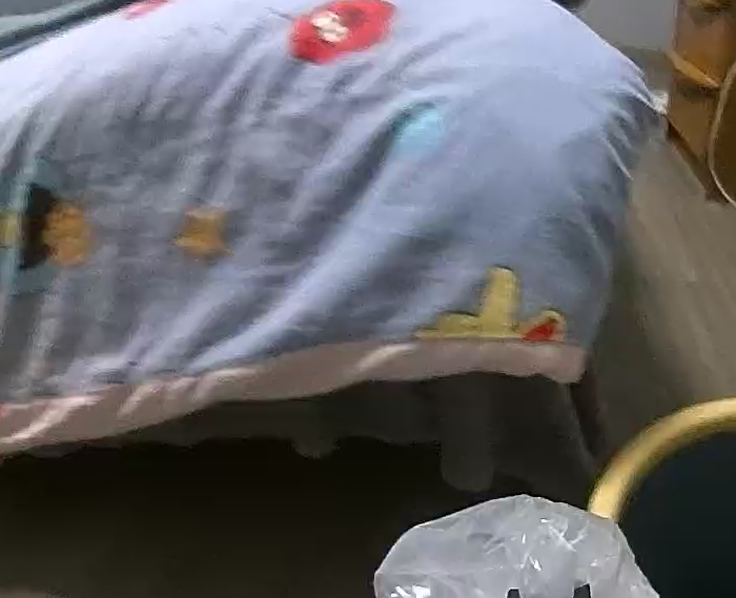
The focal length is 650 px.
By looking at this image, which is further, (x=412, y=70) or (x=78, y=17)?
(x=78, y=17)

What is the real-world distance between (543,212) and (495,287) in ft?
0.156

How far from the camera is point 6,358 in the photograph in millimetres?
564

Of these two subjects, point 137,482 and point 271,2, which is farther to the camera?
point 137,482

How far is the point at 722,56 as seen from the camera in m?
1.142

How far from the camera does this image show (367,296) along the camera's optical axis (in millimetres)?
378

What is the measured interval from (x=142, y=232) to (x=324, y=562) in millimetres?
380

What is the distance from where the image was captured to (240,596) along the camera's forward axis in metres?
0.620

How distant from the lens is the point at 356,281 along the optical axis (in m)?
0.382

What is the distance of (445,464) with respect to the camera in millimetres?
529

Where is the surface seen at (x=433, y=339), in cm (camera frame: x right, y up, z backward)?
(3.6, -2.3, -35.6)

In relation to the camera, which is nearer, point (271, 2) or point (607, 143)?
point (607, 143)

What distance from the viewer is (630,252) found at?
1115 millimetres

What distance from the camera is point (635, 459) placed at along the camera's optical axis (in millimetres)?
350

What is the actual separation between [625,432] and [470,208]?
50.3 centimetres

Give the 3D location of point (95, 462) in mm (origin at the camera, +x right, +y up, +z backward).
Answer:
(-393, -200, -834)

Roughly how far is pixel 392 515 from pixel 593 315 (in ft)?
1.369
